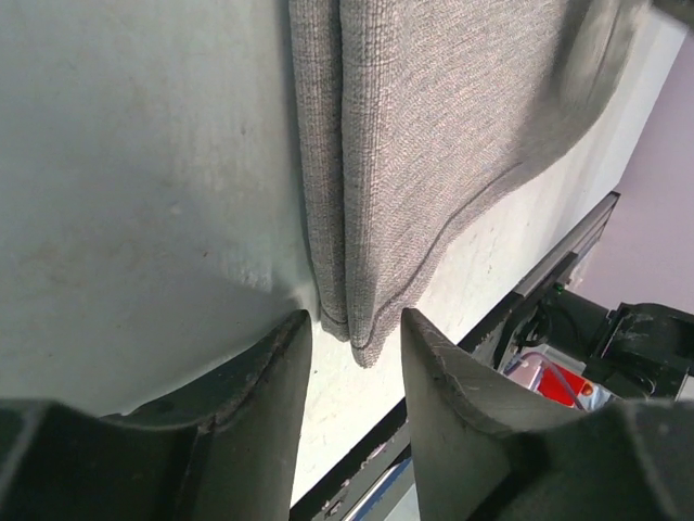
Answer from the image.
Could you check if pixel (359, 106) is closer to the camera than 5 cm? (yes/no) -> no
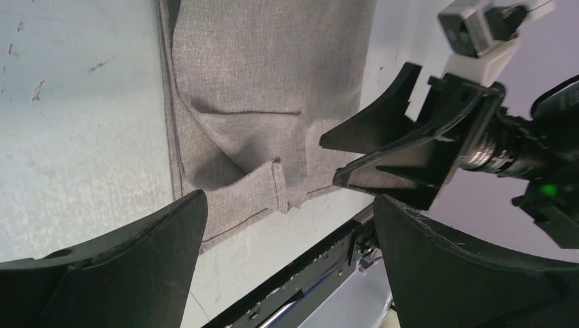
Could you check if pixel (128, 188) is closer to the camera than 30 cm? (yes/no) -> yes
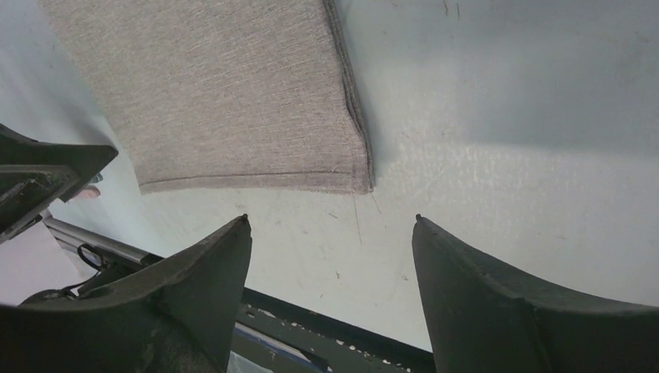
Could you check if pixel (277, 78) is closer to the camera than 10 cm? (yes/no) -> no
